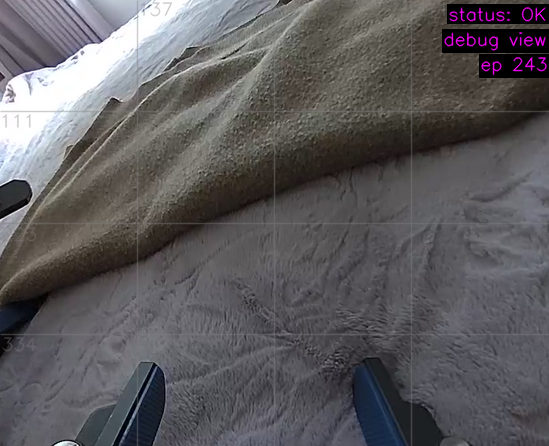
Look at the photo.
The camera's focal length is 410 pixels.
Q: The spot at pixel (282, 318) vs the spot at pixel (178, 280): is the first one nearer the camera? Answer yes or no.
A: Yes.
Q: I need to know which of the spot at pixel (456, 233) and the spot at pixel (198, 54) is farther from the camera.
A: spot at pixel (198, 54)
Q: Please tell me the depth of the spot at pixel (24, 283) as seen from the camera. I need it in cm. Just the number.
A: 23.1
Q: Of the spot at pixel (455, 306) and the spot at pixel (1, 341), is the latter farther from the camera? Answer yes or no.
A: Yes.
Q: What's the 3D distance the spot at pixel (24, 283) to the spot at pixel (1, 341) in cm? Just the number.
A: 4.5
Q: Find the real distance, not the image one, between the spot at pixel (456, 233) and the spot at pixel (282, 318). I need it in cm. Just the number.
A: 6.3
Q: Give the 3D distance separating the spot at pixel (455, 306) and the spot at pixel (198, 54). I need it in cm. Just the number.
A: 36.1
